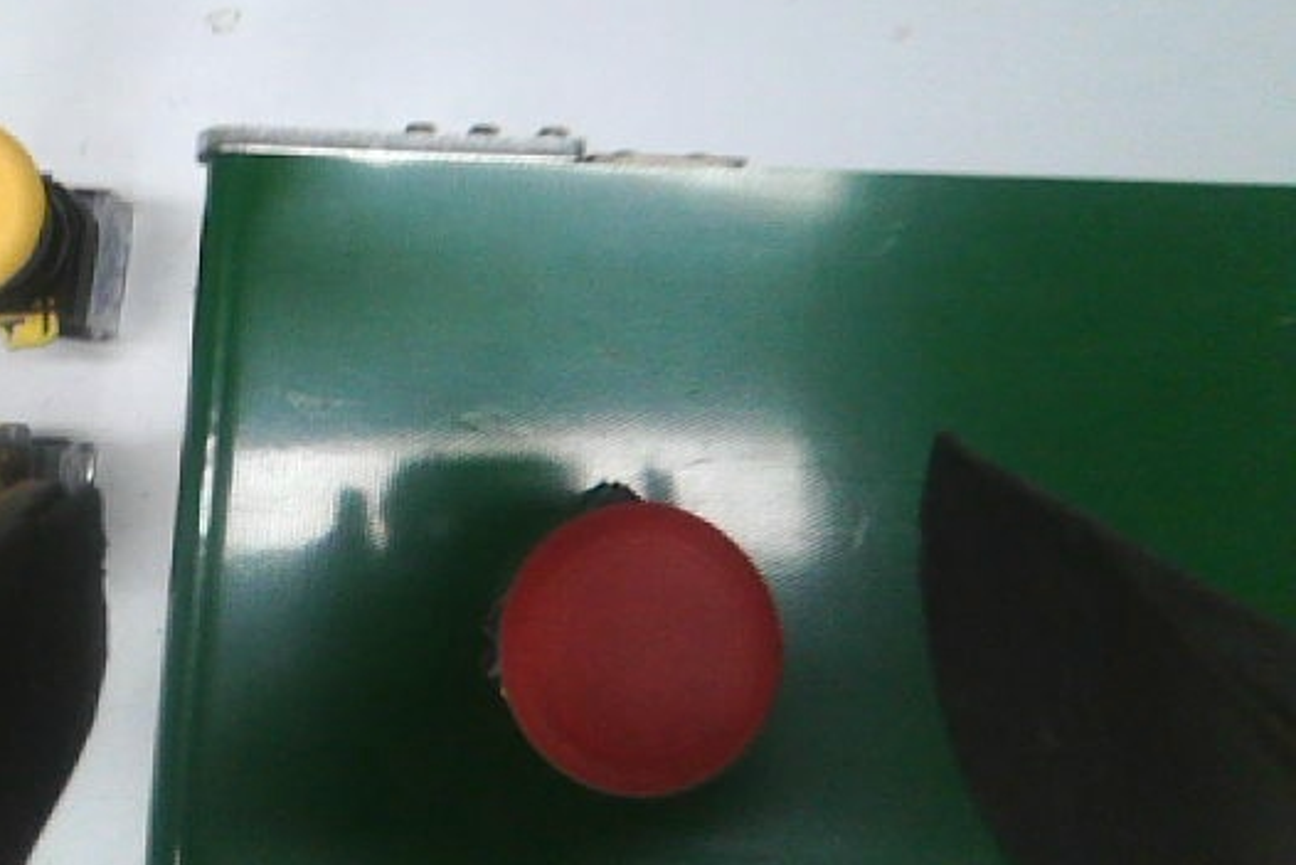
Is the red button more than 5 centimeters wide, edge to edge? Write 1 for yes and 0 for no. 0
